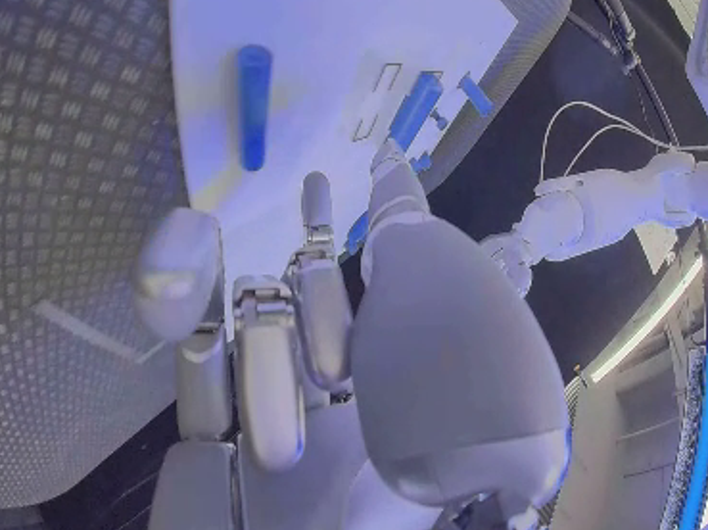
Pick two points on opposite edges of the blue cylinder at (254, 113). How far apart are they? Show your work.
Physical span ≈ 4.8 cm
Edge pixels: (254, 47), (254, 169)
Span in the image = 169 - 47 = 122 px
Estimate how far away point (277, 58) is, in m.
0.101
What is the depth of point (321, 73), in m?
0.127
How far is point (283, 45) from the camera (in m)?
0.097
